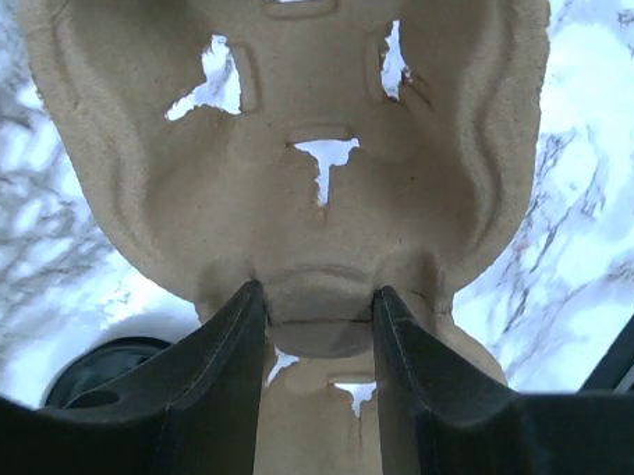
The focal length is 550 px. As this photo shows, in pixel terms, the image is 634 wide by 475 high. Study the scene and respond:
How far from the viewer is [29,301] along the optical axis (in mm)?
314

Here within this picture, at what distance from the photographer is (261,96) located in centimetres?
15.7

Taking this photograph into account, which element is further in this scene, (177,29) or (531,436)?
(177,29)

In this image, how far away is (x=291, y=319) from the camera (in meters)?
0.151

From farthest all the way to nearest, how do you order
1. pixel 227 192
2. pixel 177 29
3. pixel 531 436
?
pixel 227 192
pixel 177 29
pixel 531 436

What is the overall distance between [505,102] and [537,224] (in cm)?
24.5

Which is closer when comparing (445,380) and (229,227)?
(445,380)

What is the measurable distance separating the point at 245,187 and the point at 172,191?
23mm

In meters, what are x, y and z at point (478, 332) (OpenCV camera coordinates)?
(0.101, 0.059, 0.338)

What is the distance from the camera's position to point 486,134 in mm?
116

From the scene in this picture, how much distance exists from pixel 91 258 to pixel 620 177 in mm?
324

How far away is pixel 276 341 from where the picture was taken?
156mm

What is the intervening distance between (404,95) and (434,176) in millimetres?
23

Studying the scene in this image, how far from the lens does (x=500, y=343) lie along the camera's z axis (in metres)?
0.340

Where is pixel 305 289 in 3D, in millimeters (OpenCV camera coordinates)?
(-3, 14, 146)

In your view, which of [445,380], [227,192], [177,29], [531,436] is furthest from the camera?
[227,192]

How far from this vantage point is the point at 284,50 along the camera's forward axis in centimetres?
14.8

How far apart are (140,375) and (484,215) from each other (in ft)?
0.272

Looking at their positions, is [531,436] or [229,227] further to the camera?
[229,227]

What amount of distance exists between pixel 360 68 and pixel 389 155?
25mm

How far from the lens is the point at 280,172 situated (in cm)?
16.1

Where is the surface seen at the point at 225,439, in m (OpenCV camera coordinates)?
(-0.014, 0.032, 0.087)

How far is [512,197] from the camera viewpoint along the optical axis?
0.406 ft
